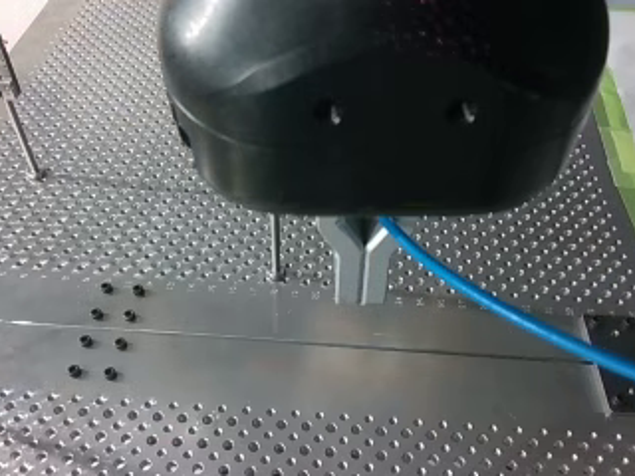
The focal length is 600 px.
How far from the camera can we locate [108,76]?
2.693ft

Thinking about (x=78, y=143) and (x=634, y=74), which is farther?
(x=634, y=74)

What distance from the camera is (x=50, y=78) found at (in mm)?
813

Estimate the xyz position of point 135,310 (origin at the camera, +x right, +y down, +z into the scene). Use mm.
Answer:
(-168, 67, 557)

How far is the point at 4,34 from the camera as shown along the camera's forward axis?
5.346ft

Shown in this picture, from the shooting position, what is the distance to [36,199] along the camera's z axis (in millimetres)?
654

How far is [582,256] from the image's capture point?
0.620m

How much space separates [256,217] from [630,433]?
401mm

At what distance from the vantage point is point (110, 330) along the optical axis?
1.771ft

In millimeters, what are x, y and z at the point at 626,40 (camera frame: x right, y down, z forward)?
(470, -300, 934)

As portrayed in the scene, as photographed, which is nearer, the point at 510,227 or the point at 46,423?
the point at 46,423

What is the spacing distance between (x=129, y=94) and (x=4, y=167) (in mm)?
187

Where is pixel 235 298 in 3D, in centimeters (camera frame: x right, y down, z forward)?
(-7.8, 5.8, 57.2)

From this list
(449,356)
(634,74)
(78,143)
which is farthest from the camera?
(634,74)

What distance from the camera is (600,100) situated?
0.819 m

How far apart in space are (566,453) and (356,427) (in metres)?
0.166

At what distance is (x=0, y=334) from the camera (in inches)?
21.03

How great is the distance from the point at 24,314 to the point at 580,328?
0.511 metres

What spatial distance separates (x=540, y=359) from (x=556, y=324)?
47 mm

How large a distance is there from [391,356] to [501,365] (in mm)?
95

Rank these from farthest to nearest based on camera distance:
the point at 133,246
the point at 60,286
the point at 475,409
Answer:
1. the point at 133,246
2. the point at 60,286
3. the point at 475,409

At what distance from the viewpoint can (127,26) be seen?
911 millimetres

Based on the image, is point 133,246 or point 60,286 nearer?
point 60,286
